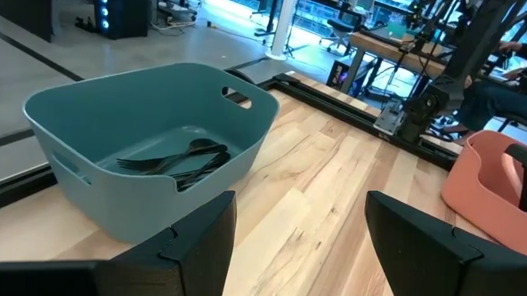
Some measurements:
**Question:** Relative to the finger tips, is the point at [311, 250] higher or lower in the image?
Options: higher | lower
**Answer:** lower

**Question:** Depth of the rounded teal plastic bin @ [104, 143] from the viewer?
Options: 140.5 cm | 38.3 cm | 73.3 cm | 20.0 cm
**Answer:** 38.3 cm

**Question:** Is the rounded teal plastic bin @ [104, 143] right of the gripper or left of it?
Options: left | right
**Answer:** left

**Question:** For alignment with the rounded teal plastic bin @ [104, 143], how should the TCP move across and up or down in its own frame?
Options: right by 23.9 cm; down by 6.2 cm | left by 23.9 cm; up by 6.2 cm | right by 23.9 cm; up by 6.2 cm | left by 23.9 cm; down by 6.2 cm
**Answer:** left by 23.9 cm; down by 6.2 cm

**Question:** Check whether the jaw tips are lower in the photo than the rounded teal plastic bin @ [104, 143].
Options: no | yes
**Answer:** yes

